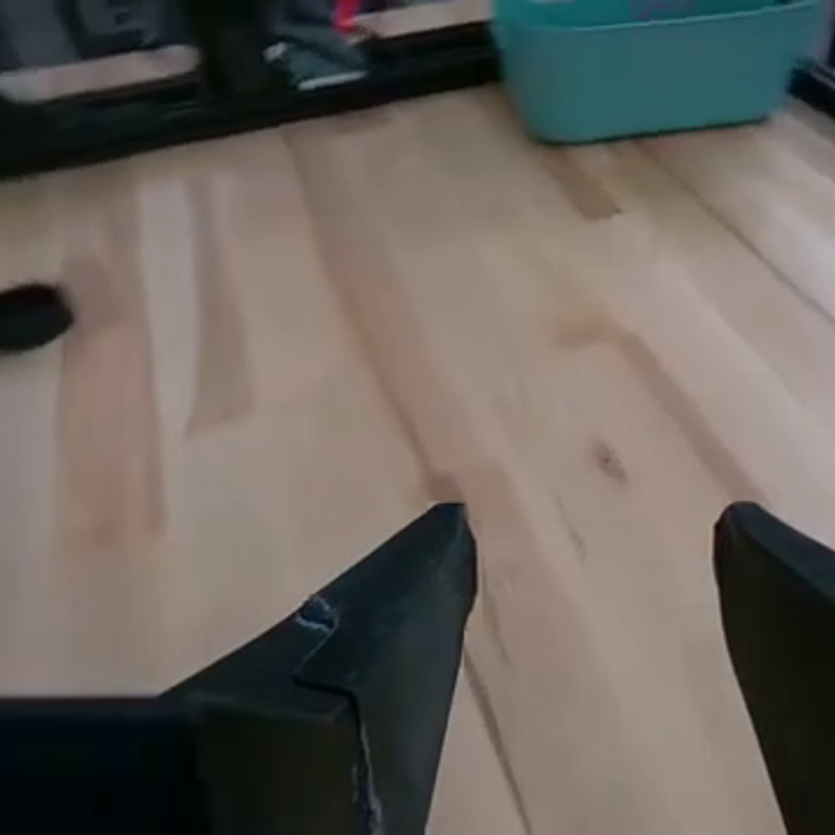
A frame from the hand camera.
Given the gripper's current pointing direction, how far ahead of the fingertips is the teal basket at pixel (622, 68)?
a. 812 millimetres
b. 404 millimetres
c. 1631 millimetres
b
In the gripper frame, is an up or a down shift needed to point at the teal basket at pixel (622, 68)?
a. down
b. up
b
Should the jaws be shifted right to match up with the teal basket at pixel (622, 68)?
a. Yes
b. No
a
